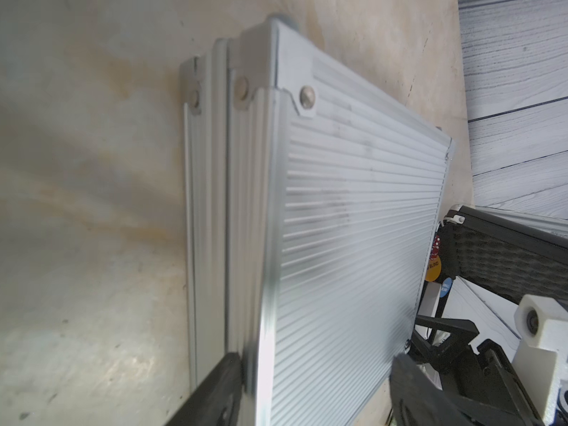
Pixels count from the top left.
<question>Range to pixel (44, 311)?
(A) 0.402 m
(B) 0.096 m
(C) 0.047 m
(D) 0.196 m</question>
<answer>(B)</answer>
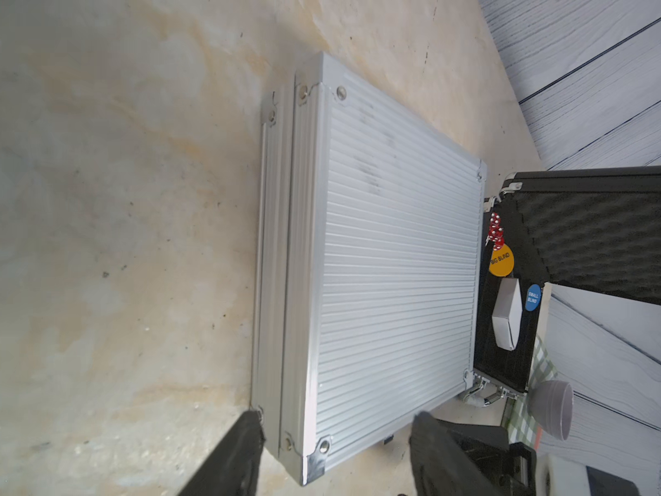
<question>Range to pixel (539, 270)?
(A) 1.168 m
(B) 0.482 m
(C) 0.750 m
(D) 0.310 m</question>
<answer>(B)</answer>
